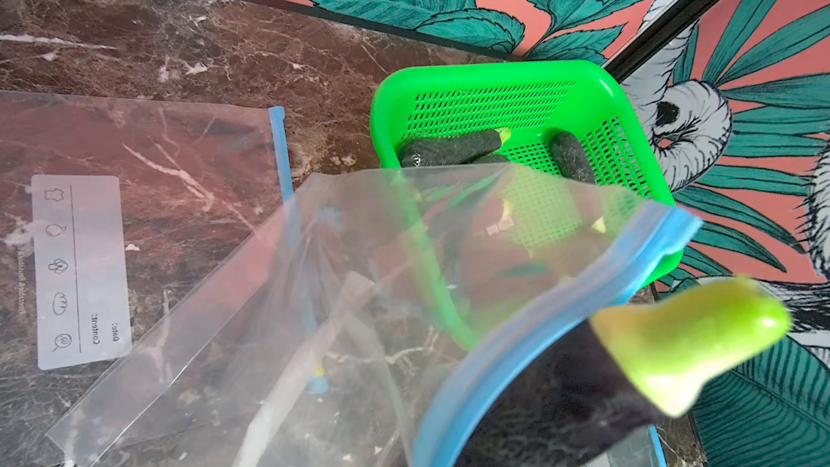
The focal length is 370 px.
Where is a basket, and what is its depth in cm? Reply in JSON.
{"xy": [547, 97], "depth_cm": 46.3}
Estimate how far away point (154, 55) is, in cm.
33.6
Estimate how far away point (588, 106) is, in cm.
49.0
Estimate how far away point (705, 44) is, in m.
0.563
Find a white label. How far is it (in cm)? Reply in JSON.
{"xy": [76, 204], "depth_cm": 28.5}
